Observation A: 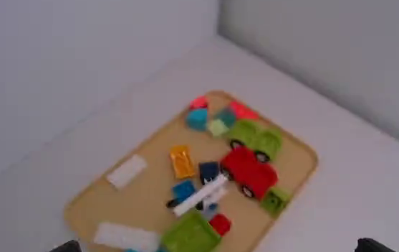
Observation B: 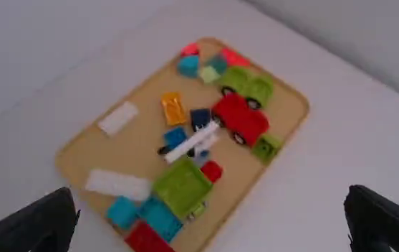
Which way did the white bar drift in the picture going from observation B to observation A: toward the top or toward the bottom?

toward the bottom

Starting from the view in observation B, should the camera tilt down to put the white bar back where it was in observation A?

no

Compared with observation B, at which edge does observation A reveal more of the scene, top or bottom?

top

